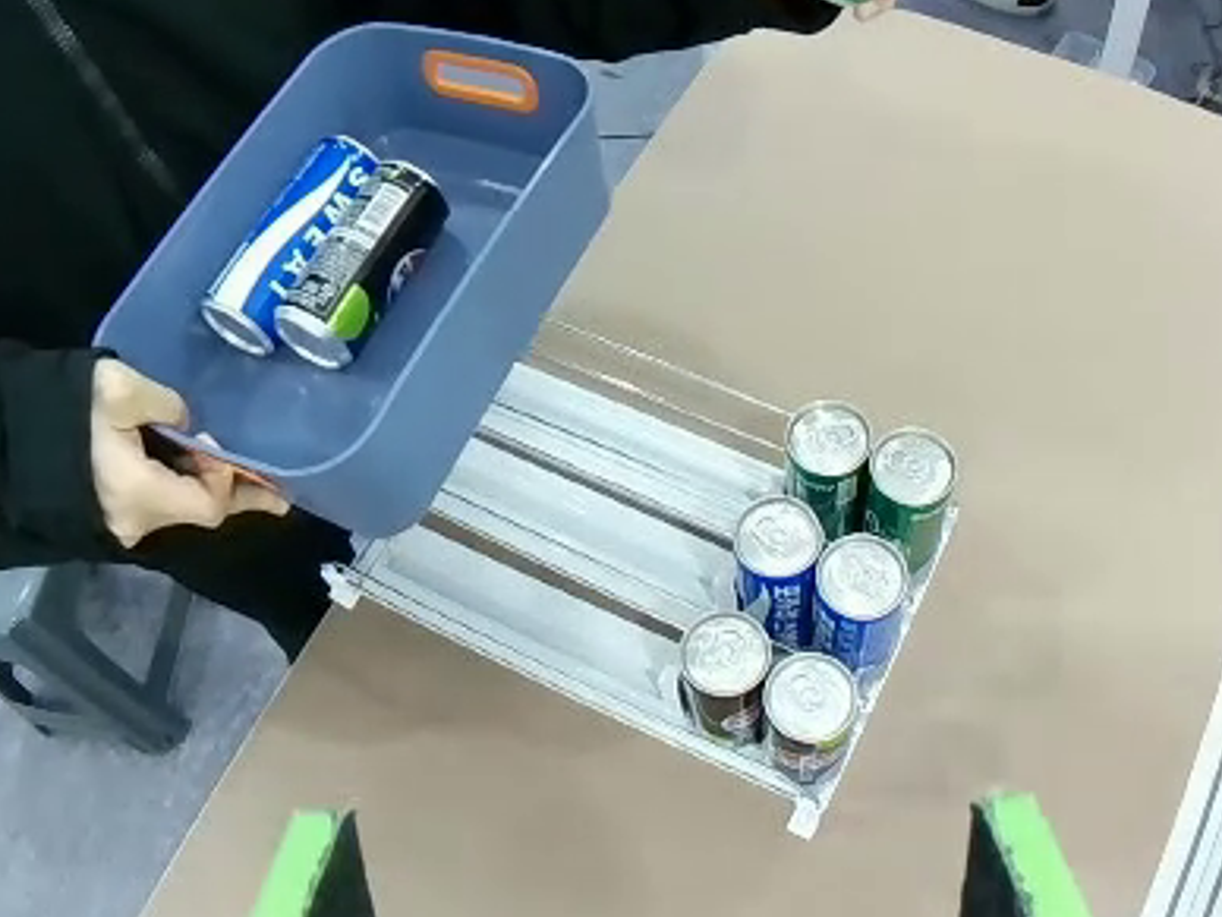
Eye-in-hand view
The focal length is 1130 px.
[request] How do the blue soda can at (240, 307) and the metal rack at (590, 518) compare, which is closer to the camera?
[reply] The blue soda can.
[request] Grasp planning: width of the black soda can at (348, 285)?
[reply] 48 millimeters.
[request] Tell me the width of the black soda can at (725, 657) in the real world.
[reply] 46 millimeters.
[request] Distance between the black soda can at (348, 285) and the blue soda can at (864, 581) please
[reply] 326 millimeters.
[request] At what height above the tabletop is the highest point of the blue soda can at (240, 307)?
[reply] 279 millimeters.
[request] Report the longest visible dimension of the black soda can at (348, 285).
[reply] 122 millimeters.
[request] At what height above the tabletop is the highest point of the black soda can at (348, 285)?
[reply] 276 millimeters.
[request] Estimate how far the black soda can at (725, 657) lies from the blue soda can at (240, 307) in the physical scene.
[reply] 332 millimeters.
